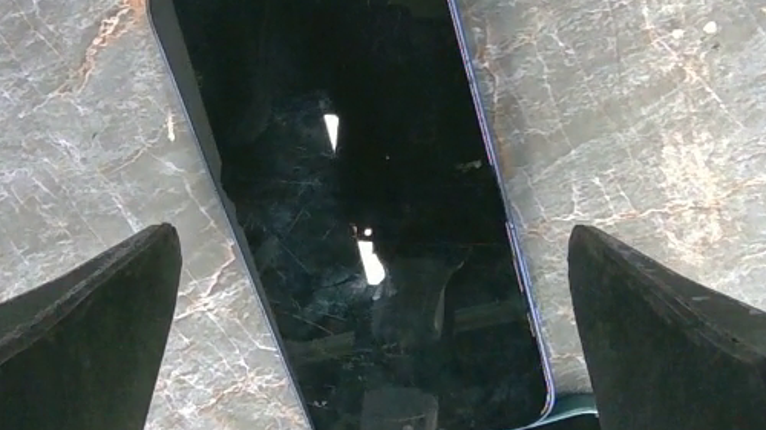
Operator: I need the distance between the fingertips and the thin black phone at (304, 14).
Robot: The thin black phone at (304, 14) is 6cm away.
